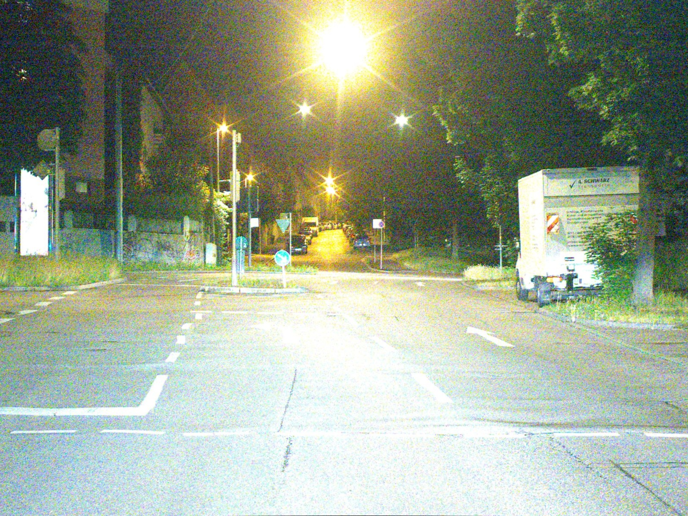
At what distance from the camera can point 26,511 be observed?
27.1 feet

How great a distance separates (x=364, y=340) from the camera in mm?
22130

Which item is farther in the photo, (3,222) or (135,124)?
(135,124)

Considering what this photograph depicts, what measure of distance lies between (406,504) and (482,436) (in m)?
3.19

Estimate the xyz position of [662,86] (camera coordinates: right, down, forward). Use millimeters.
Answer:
(5669, -3026, 26181)

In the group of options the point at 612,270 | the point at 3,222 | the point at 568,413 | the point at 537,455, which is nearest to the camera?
the point at 537,455

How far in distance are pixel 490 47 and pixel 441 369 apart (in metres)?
27.3

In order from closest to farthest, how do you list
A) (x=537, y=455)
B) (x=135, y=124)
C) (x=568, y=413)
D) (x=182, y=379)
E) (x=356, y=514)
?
(x=356, y=514) < (x=537, y=455) < (x=568, y=413) < (x=182, y=379) < (x=135, y=124)

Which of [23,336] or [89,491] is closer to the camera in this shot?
[89,491]

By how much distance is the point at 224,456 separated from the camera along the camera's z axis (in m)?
10.5

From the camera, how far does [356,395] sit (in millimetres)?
14612

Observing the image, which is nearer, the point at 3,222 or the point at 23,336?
the point at 23,336

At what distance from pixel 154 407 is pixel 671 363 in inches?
320

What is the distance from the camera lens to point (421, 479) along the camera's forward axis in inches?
375

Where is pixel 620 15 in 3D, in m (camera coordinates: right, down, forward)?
(5.12, -4.45, 27.24)

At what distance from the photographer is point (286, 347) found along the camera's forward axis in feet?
66.8

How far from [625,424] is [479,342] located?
999 centimetres

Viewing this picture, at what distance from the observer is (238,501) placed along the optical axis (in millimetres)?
8628

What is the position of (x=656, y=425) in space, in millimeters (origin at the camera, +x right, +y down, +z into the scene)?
(2626, 1402, 12384)

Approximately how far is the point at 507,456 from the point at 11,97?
40.6 m

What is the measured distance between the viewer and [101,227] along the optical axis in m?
67.8

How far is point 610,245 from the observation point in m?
29.2

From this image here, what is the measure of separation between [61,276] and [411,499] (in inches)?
1195
